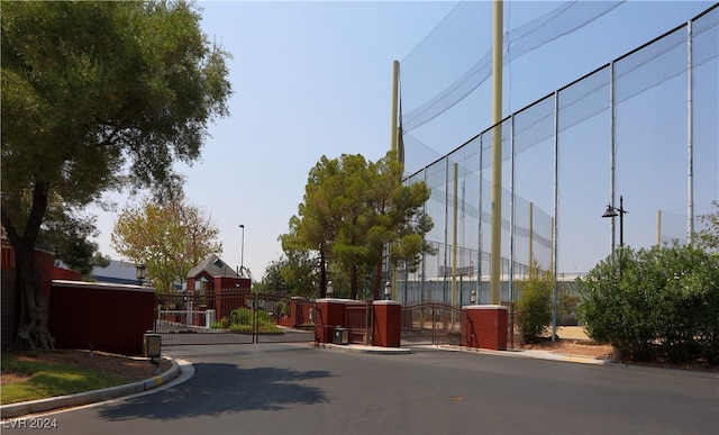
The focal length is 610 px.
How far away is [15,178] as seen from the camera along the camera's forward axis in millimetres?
12617

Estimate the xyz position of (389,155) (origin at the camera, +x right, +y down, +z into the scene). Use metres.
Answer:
(1.83, -3.79, 37.59)

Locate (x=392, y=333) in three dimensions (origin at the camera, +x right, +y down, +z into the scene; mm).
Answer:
(1356, 4735, 25078)

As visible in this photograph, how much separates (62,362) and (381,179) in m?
24.0

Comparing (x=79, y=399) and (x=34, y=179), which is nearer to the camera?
(x=79, y=399)

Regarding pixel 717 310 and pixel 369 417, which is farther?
pixel 717 310

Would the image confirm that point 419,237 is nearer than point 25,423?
No

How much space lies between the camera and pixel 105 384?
38.5 feet

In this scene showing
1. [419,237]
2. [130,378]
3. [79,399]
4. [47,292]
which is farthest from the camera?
[419,237]

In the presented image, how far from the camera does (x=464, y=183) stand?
3606 cm

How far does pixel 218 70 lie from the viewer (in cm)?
1617

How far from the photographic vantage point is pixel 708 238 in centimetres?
1916

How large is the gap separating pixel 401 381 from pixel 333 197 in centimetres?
2241

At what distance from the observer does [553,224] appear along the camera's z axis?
29734 millimetres

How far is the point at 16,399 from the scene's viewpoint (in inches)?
387

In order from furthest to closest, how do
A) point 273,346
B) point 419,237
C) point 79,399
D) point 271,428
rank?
point 419,237 > point 273,346 > point 79,399 > point 271,428

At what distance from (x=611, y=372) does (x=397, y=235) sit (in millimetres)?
19083

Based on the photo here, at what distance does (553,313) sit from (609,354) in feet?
13.5

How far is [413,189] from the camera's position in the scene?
117ft

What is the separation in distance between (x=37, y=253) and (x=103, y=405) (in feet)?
24.1

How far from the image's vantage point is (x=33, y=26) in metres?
12.0

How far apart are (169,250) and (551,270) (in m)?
30.7

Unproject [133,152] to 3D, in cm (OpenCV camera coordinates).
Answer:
(-561, -162, 1520)
